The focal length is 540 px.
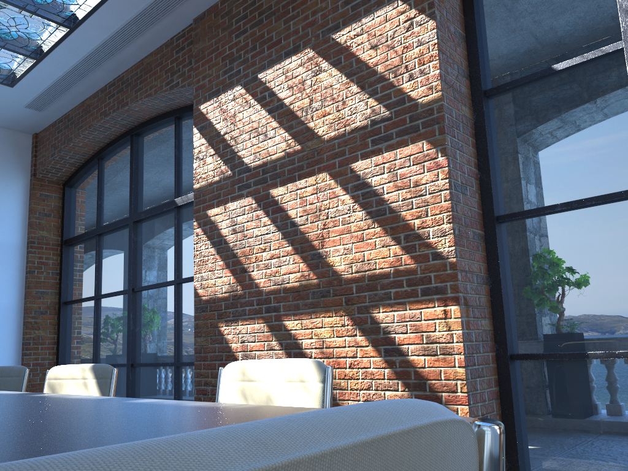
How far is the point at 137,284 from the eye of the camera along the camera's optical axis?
20.2 ft

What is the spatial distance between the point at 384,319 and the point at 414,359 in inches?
11.9

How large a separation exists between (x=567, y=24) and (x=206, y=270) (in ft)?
10.1

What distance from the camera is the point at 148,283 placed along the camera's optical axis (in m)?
5.99

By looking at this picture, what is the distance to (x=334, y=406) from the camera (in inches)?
137

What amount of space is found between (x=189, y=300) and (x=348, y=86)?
282 centimetres

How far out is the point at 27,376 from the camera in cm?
362

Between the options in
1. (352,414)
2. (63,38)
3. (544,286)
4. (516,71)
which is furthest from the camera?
(63,38)

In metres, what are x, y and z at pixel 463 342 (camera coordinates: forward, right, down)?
(2.93, 0.81, 0.46)

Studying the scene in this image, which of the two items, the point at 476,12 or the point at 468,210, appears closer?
the point at 468,210

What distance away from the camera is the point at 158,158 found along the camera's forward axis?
611cm

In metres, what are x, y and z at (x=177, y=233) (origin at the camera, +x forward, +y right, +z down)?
(5.66, -1.42, -0.24)

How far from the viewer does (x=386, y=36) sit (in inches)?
137

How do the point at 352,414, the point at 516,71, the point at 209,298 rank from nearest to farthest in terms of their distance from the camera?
the point at 352,414 → the point at 516,71 → the point at 209,298

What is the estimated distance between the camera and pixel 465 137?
3.32 m

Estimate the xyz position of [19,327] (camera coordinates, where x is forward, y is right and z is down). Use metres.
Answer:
(6.98, -3.79, 0.91)

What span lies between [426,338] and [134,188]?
14.5ft

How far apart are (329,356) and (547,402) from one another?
4.33ft

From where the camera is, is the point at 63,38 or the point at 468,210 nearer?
the point at 468,210

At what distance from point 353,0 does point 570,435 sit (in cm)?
304

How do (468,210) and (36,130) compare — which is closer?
(468,210)

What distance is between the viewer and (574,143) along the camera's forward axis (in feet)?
10.2

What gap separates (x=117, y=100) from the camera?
19.5ft
